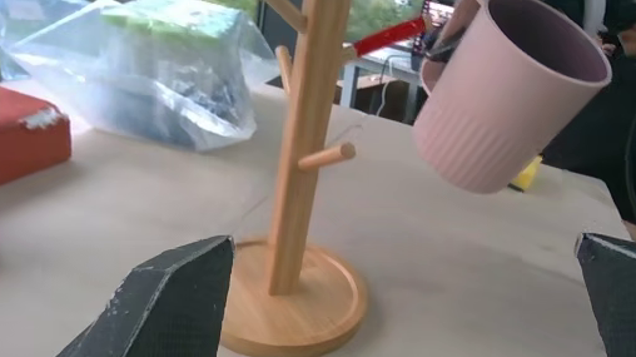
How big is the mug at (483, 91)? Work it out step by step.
True size: about 12.0 cm
Edge pixels: (421, 156), (560, 14)
Apparent size = sqrt((560 - 421)^2 + (156 - 14)^2) = 199 px
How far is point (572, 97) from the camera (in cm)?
26.6
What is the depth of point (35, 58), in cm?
47.1
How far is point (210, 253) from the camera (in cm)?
8.8
